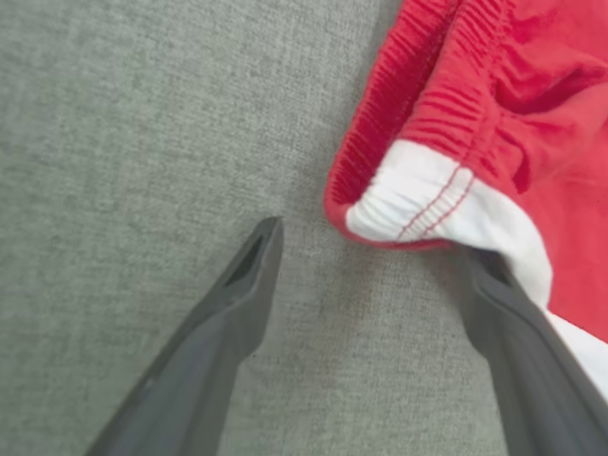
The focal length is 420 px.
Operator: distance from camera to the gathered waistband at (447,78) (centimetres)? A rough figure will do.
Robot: Approximately 9 centimetres.
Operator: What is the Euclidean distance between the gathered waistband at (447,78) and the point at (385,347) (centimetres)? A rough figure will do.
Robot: 7 centimetres
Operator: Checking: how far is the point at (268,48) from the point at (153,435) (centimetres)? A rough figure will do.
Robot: My estimate is 8 centimetres.
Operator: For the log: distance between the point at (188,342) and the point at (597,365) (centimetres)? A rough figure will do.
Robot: That's roughly 16 centimetres.
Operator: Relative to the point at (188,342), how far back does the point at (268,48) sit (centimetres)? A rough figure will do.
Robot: Approximately 3 centimetres.
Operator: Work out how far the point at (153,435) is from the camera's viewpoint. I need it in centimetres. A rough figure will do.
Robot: Close to 6 centimetres.
